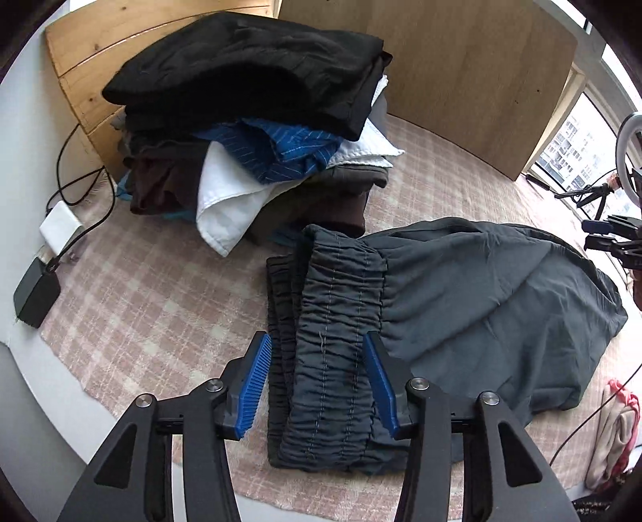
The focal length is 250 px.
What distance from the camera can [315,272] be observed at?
0.432ft

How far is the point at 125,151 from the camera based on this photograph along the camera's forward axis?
0.500 feet

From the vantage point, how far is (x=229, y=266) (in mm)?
192

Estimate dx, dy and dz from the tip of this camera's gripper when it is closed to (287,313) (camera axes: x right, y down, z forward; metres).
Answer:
(-0.021, -0.006, 0.036)

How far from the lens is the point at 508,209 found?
300mm

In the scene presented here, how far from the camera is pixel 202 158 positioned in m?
0.156

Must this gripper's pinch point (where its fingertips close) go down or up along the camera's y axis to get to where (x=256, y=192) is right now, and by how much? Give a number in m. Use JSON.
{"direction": "up", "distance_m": 0.082}

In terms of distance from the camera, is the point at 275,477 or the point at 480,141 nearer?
the point at 275,477

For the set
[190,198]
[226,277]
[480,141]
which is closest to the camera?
[190,198]

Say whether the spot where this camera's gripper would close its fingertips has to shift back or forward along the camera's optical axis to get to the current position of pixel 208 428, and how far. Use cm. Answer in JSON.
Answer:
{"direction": "back", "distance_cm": 7.7}

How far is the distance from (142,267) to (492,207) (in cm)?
43.9

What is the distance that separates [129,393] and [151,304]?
0.251ft

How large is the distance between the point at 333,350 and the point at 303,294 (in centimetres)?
3.3

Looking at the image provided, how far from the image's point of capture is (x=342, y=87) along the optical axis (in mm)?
121

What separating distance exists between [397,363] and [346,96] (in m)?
0.151

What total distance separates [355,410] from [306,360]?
0.122ft

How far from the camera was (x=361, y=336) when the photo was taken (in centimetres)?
12.7

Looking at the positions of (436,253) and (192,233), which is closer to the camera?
(436,253)

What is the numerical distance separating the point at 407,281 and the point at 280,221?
3.74 inches

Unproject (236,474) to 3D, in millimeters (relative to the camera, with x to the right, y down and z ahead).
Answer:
(-56, 139, 121)

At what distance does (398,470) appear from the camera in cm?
12.9

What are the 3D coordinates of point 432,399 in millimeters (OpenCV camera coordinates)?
(36, 40, 64)

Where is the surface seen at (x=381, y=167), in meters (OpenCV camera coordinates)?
(0.046, -0.075, 0.162)

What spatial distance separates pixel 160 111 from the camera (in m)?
0.120

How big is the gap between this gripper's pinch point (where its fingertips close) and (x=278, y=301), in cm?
5.2

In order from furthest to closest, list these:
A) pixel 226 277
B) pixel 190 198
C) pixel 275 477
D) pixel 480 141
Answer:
pixel 480 141 → pixel 226 277 → pixel 190 198 → pixel 275 477

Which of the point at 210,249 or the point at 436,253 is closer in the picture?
the point at 436,253
